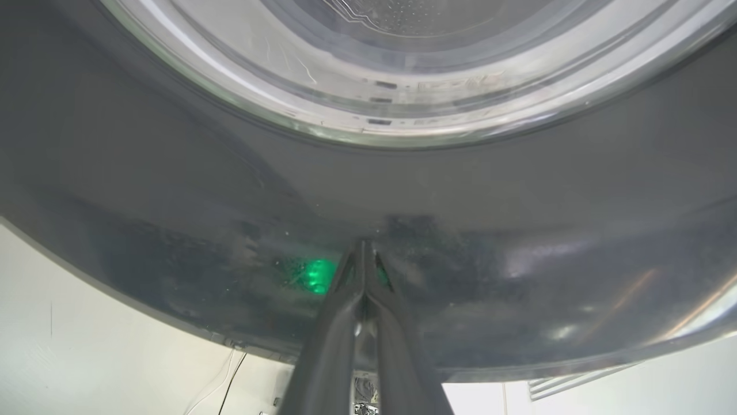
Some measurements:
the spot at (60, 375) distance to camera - 16.2 in
